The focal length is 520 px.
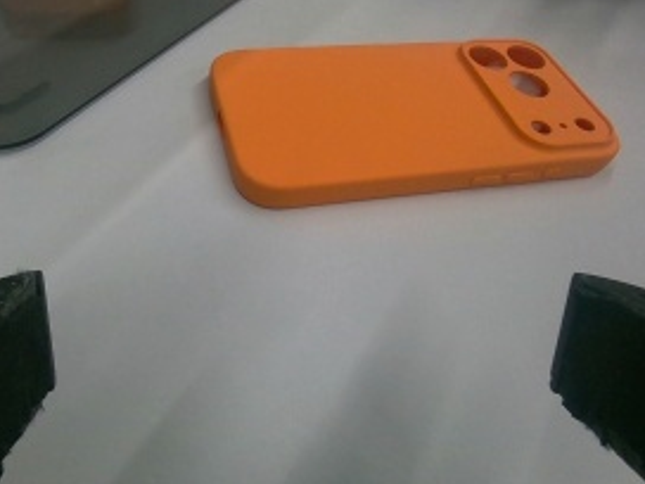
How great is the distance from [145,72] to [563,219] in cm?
17.3

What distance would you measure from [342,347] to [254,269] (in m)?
0.036

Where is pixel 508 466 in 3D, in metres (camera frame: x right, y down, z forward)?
(0.049, 0.060, 0.142)

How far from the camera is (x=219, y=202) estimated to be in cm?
17.4

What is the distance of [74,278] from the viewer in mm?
145

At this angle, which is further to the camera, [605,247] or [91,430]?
[605,247]

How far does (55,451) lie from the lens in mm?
117

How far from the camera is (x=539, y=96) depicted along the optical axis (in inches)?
8.93

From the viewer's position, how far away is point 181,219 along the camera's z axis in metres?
0.166

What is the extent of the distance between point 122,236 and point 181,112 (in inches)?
2.46

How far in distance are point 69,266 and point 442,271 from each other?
11.9cm

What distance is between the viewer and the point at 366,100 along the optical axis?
203 millimetres

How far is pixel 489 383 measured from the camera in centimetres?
15.6

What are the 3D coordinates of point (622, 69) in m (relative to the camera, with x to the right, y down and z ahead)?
(0.148, -0.085, 0.279)

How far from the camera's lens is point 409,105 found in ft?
0.675

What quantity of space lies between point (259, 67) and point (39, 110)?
8.5 centimetres

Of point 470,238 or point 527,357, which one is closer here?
point 527,357

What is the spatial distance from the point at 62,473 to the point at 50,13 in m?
0.194

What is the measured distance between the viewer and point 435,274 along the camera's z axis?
176mm

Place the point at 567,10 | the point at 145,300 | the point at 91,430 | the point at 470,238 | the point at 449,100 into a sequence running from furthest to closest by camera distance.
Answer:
1. the point at 567,10
2. the point at 449,100
3. the point at 470,238
4. the point at 145,300
5. the point at 91,430

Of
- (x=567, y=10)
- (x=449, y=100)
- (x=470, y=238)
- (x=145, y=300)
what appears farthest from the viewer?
(x=567, y=10)

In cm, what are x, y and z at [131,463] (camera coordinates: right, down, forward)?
(-4.7, 5.4, 12.0)

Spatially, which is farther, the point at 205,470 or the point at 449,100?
the point at 449,100
